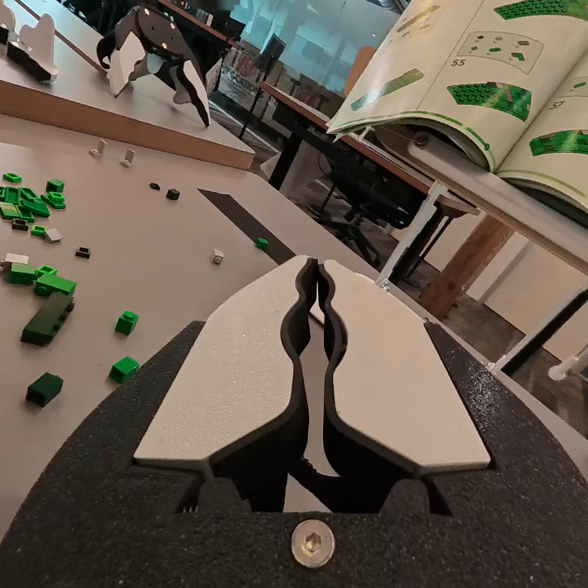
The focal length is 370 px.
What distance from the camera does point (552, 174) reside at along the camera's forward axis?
23.5 cm

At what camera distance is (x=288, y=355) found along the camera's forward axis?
0.09 meters

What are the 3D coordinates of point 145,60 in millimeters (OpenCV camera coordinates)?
(-207, -328, 533)

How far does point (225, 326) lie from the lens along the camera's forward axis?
0.10m

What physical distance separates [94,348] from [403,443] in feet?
0.58

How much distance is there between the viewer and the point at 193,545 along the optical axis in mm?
50

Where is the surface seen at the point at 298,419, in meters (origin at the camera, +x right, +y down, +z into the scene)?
(0.001, 0.024, 0.072)

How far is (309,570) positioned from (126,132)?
0.50 metres

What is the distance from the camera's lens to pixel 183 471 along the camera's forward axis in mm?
64

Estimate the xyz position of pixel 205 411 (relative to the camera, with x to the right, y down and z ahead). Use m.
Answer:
(-0.017, 0.023, 0.073)

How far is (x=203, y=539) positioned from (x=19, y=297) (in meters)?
0.20

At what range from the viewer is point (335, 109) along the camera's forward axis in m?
4.38

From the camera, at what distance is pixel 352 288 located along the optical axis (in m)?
0.11

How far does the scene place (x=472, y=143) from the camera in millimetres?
261

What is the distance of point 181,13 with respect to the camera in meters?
2.55
